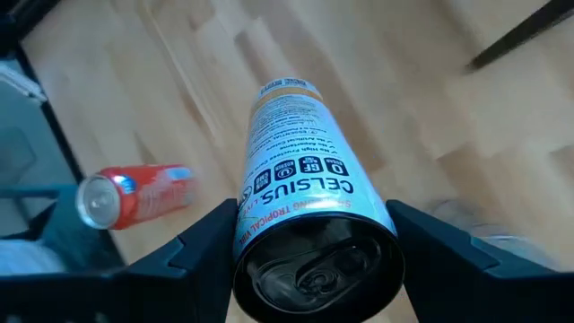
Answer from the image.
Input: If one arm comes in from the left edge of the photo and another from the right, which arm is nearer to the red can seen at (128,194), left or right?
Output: left
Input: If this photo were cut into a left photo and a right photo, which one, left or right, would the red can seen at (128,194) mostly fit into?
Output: left
